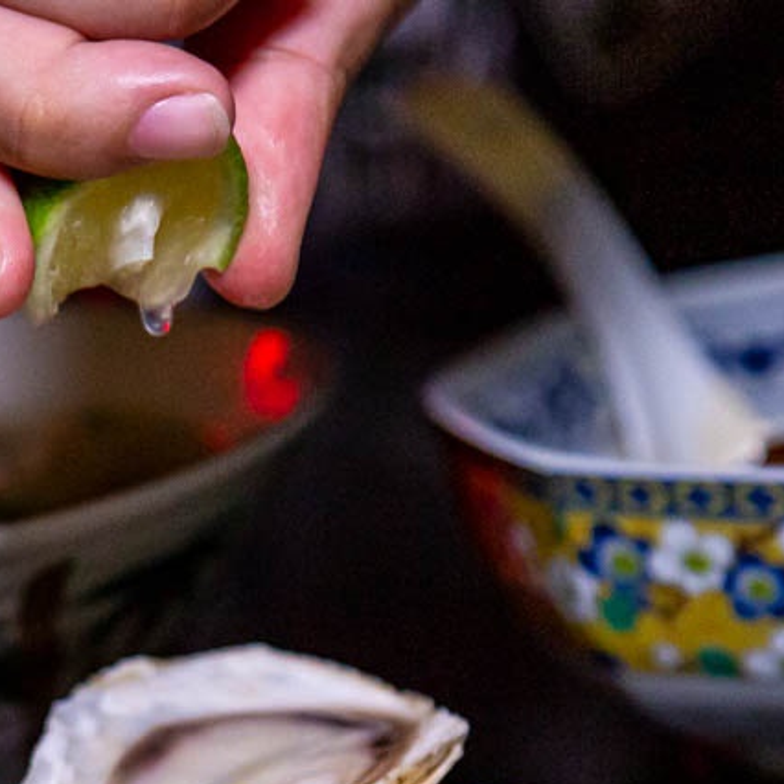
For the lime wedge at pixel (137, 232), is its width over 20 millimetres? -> yes
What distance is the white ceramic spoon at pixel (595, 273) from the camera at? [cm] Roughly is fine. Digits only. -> 56
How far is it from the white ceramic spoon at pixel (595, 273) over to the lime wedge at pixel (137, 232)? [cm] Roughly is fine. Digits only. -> 17
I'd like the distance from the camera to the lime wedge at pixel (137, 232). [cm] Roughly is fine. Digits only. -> 42
